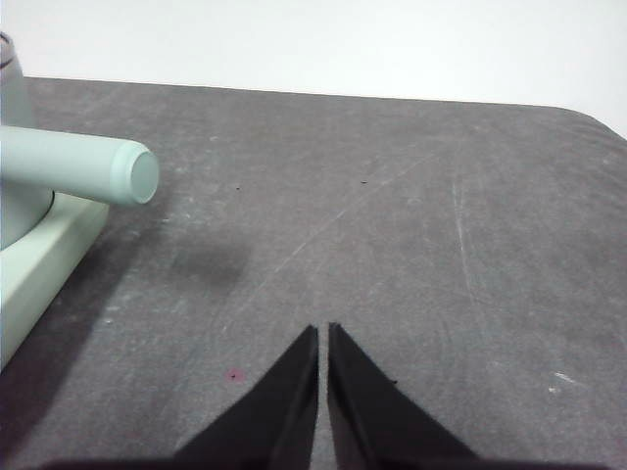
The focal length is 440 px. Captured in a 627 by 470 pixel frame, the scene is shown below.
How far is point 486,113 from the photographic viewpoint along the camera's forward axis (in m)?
0.66

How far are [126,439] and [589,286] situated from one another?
32.5 centimetres

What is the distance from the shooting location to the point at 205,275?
316 millimetres

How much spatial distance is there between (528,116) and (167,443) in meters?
0.65

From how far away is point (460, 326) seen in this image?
11.43 inches

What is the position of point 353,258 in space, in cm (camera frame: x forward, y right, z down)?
(34.4, 2.5, 1.9)

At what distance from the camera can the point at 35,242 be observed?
24.6cm

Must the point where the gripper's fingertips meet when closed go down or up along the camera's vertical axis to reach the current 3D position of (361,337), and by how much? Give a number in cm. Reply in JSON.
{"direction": "down", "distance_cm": 3.6}

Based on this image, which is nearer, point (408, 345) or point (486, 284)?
point (408, 345)

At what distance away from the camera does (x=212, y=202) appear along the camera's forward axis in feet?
1.31

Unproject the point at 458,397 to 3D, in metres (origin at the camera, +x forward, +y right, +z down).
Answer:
(0.245, 0.076, 0.091)

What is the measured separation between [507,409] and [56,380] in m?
0.24

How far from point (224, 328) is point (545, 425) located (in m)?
0.19

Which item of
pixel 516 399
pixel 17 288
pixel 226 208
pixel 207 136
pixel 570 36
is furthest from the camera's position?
pixel 570 36

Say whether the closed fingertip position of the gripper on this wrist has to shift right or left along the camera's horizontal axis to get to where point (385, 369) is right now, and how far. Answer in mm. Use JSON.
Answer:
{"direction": "right", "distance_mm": 36}

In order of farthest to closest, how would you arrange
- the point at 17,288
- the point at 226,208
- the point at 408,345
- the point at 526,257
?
the point at 226,208
the point at 526,257
the point at 408,345
the point at 17,288

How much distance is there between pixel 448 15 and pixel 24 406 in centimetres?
65.3

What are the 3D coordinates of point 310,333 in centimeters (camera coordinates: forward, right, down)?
(11.3, -0.3, 2.6)

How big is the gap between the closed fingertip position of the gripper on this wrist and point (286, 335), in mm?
156

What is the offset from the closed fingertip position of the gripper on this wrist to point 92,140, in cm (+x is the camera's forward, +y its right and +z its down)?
(8.2, -10.7, -7.3)

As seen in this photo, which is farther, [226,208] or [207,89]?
[207,89]

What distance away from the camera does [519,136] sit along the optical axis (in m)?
0.59

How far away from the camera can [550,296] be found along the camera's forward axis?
1.057 feet

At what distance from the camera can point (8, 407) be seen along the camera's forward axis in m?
0.22

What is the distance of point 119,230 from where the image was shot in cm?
35.3

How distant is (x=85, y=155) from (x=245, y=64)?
0.52 metres

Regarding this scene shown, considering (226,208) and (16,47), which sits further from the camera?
(16,47)
